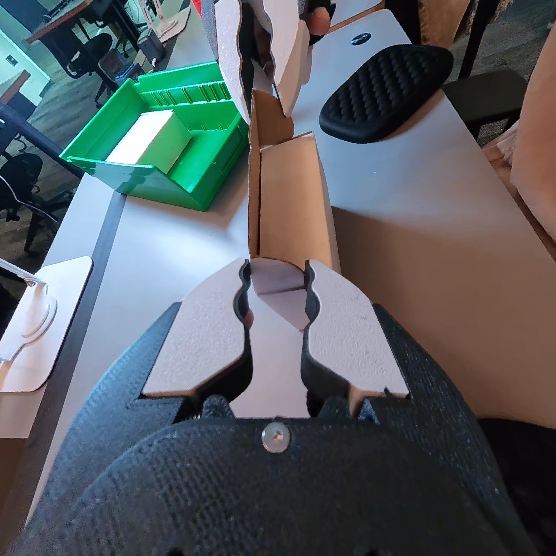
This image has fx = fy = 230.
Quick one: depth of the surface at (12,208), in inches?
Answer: It's roughly 65.8 inches from the lens.
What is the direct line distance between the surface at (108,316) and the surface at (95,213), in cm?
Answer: It comes to 27.5 centimeters.
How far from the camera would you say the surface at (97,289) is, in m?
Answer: I'd say 0.389 meters.
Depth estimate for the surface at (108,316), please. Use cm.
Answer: About 35.4 centimeters.
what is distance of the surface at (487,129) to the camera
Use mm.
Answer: Close to 1049 millimeters.
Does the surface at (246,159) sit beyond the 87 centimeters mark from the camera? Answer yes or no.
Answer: No.
